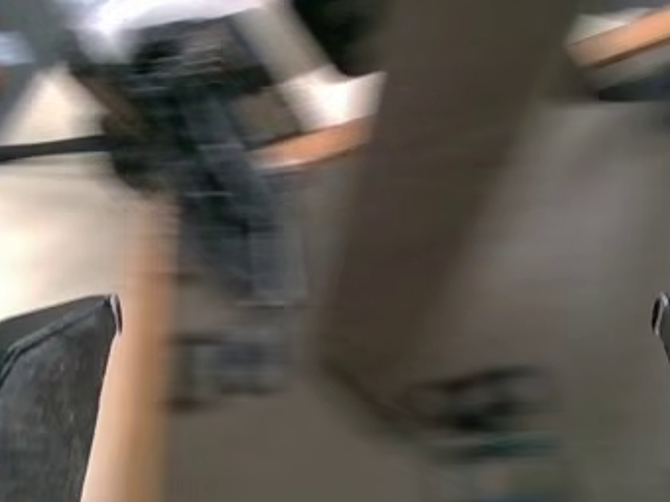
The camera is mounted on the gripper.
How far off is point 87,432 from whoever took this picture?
Roughly 0.092 metres.
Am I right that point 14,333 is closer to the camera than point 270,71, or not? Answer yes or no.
yes
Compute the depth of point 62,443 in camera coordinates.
I'd say 0.082 metres.
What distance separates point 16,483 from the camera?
Around 0.070 metres.
